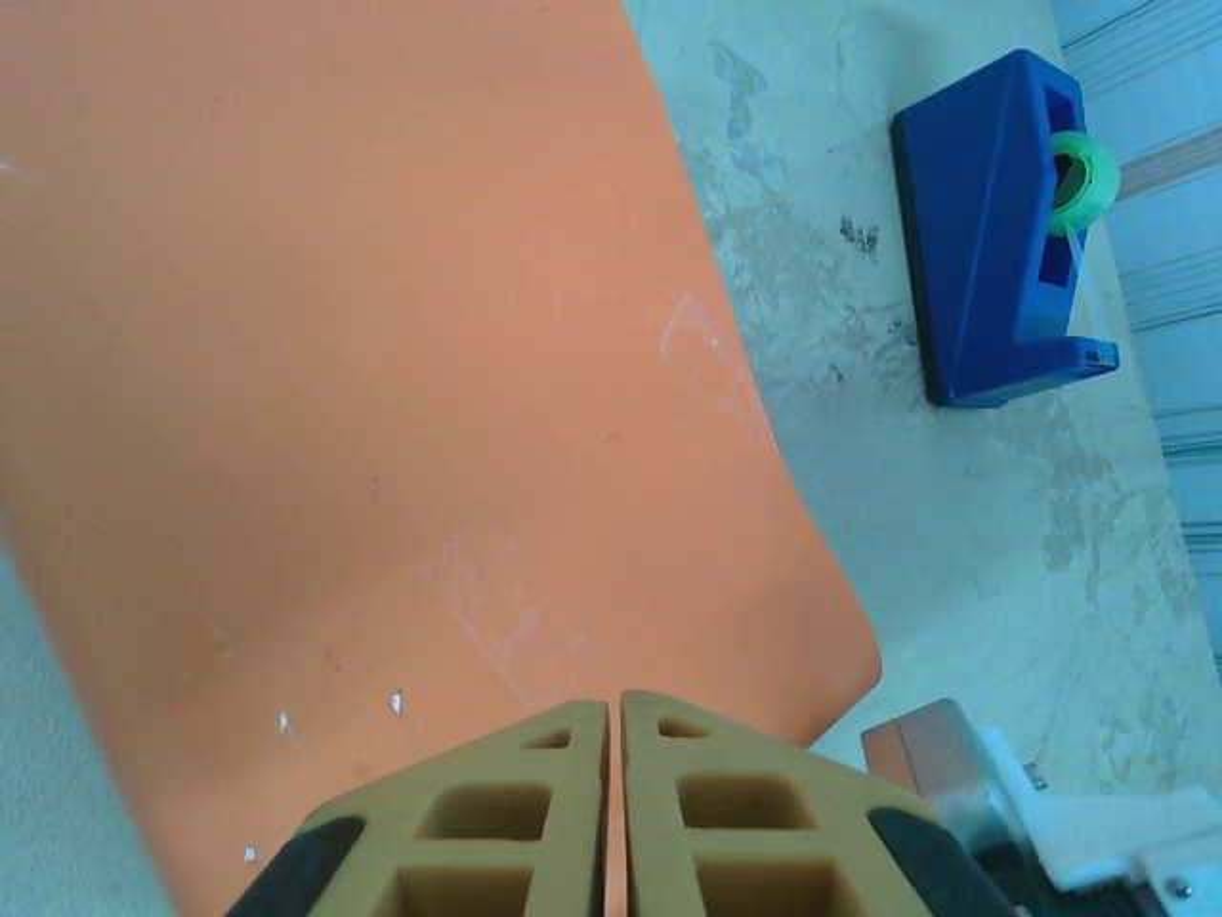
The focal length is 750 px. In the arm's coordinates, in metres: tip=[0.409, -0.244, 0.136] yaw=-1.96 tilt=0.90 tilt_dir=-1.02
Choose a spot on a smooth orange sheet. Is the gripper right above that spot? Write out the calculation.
Smooth orange sheet: at (382, 383)
Going straight down, the gripper lands at: (338, 674)
Error right in the image ≈ 0.003 m
Error up in the image ≈ 0.074 m
Image right, in the arm's axes = (cos(yaw), sin(yaw)) = (cos(-1.96), sin(-1.96)) = (-0.379, -0.925)
Image up, in the arm's axes = (-sin(yaw), cos(yaw)) = (0.925, -0.379)
Move = error right × image right + error up × image up = 0.003 × (-0.379, -0.925) + 0.074 × (0.925, -0.379) = (0.067, -0.031) m
Goal = tip + move = (0.409, -0.244) + (0.067, -0.031) = (0.476, -0.275) m
Length of the move = √(0.067² + (-0.031)²) = 0.074 m
Lined up (within 0.02 m)? 0.074 ≥ 0.02, so no
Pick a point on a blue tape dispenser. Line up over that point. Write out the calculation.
Blue tape dispenser: at (1003, 230)
Going straight down, the gripper lands at: (338, 674)
Error right in the image ≈ 0.266 m
Error up in the image ≈ 0.188 m
Image right, in the arm's axes = (cos(yaw), sin(yaw)) = (cos(-1.96), sin(-1.96)) = (-0.379, -0.925)
Image up, in the arm's axes = (-sin(yaw), cos(yaw)) = (0.925, -0.379)
Move = error right × image right + error up × image up = 0.266 × (-0.379, -0.925) + 0.188 × (0.925, -0.379) = (0.073, -0.317) m
Goal = tip + move = (0.409, -0.244) + (0.073, -0.317) = (0.482, -0.561) m
Length of the move = √(0.073² + (-0.317)²) = 0.325 m
Lined up already (within 0.02 m)? 0.325 ≥ 0.02, so no
